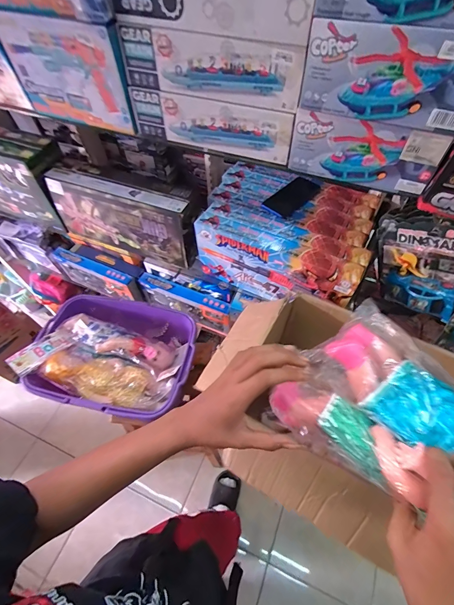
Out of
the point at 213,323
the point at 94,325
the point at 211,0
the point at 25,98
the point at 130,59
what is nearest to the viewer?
the point at 211,0

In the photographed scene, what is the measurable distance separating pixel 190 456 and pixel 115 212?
110.2 cm

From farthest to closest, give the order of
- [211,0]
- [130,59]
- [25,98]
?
[25,98] → [130,59] → [211,0]

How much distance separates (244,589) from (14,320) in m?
1.422

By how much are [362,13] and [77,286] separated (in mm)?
1424

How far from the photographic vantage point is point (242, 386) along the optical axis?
346 mm

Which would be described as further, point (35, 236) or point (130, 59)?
point (35, 236)

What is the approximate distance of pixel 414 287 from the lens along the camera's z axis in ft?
2.123

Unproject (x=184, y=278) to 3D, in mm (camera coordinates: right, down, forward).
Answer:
(-143, -82, 1011)

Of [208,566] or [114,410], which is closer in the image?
[208,566]

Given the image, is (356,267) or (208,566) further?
(356,267)

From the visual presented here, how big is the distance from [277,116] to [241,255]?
33.9 cm

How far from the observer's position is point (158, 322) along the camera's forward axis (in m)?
1.377

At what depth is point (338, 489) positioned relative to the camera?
494 millimetres

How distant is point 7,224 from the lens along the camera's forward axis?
3.909ft

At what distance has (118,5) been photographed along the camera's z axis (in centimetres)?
41.6

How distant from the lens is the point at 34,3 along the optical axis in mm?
447

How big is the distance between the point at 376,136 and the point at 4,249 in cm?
149.9

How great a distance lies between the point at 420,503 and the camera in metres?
0.293

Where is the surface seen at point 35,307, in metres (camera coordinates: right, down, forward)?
(-1.081, 0.030, 1.689)

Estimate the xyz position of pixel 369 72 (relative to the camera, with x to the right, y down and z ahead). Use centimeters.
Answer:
(17.2, -27.7, 36.0)

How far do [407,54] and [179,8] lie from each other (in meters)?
0.294

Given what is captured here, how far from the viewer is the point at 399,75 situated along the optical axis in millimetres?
353
